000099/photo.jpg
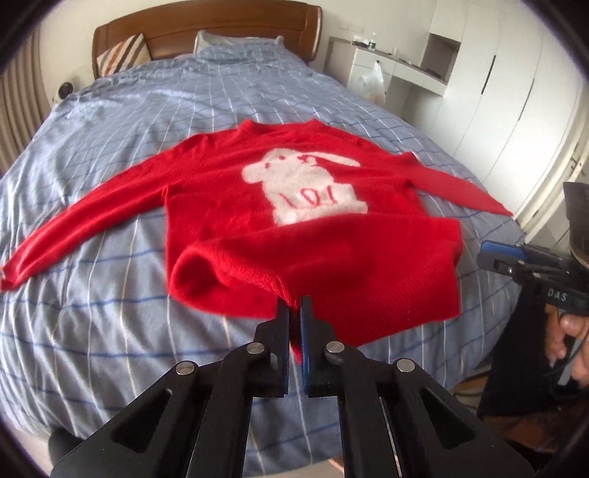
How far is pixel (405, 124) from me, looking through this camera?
51.5 cm

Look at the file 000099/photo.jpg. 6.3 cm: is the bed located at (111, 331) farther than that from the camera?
yes

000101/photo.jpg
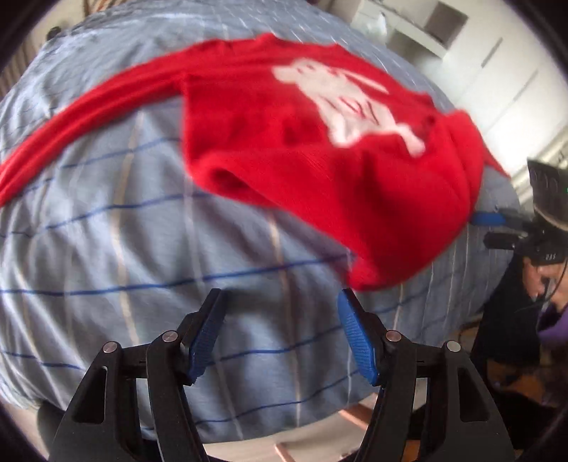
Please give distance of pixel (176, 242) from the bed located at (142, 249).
2.2 cm

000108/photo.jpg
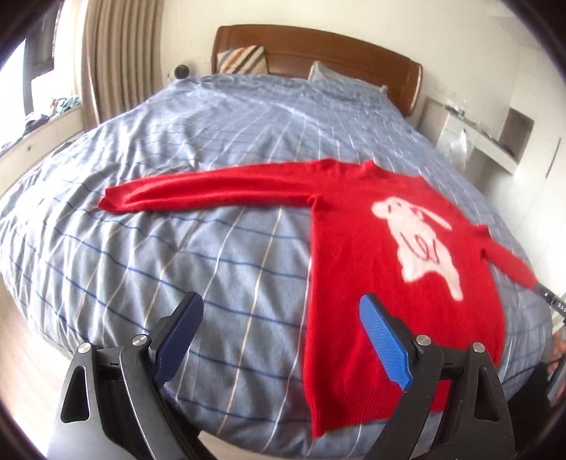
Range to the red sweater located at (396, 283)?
21.8 cm

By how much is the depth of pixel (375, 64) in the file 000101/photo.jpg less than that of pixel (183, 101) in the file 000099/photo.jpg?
14.7 cm

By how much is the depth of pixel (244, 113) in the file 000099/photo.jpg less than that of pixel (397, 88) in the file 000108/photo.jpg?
90.9 cm

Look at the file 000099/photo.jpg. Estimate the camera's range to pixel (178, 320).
16.5 cm

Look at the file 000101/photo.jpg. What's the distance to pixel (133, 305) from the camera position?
10.0 cm

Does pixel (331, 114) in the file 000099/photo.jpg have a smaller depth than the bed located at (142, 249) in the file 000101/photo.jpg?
no

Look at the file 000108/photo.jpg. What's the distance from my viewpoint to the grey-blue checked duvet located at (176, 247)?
22.5 cm

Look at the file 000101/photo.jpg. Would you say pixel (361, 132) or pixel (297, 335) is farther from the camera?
pixel (361, 132)

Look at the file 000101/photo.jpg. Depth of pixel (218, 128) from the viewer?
14.5 cm

